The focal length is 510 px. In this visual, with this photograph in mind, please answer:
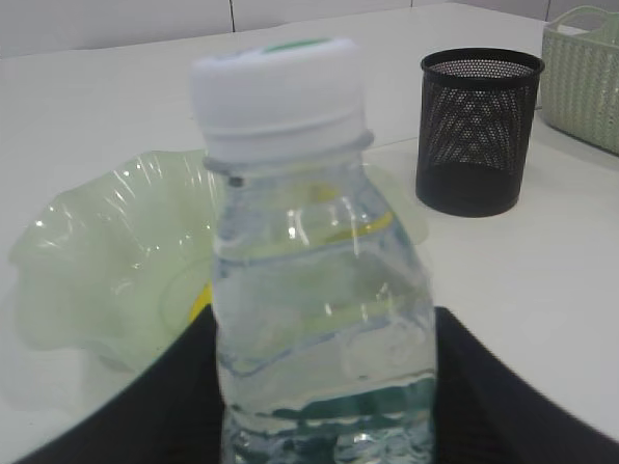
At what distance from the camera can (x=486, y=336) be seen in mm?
284

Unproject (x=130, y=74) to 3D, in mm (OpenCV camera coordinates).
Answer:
(-242, -214, 692)

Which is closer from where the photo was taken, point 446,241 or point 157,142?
point 446,241

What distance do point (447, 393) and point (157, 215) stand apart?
282 millimetres

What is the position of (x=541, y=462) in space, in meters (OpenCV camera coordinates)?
(0.029, 0.028, 0.064)

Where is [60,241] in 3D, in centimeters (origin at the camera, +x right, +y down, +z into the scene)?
(-13.9, 0.5, 29.1)

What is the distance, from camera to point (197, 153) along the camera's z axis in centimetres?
36.8

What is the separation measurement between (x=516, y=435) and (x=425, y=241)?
294mm

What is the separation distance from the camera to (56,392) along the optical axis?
26.2cm

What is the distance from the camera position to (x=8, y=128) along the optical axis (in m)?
0.548

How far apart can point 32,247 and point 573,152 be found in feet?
1.456

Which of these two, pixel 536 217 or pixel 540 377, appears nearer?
pixel 540 377

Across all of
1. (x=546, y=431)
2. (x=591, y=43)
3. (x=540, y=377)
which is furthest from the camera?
(x=591, y=43)

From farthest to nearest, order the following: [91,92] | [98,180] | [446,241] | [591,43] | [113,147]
[91,92], [113,147], [591,43], [446,241], [98,180]

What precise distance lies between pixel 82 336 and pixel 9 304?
111 mm

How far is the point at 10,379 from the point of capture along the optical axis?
271 millimetres

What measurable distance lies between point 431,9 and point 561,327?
35.34 inches

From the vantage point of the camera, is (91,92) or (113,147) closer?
(113,147)

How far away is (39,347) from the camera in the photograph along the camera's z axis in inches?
8.69

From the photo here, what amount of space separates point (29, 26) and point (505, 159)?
0.808 meters

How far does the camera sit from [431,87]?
0.353 m

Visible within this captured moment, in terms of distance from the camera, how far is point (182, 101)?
0.602 metres

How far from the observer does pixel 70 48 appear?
34.41 inches
